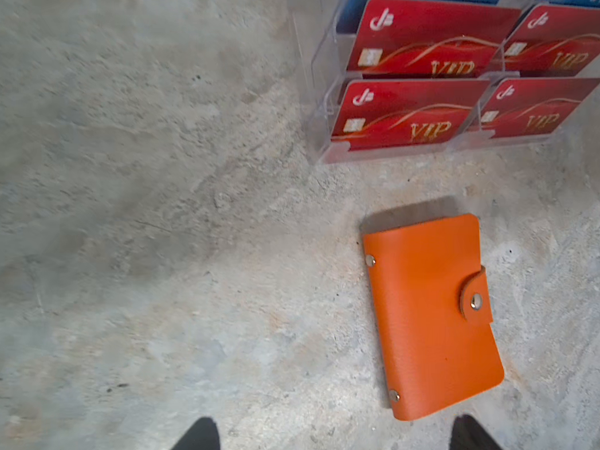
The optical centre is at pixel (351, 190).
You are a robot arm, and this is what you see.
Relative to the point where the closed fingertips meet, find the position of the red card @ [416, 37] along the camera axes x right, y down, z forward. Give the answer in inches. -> (1.6, -5.1, 3.4)
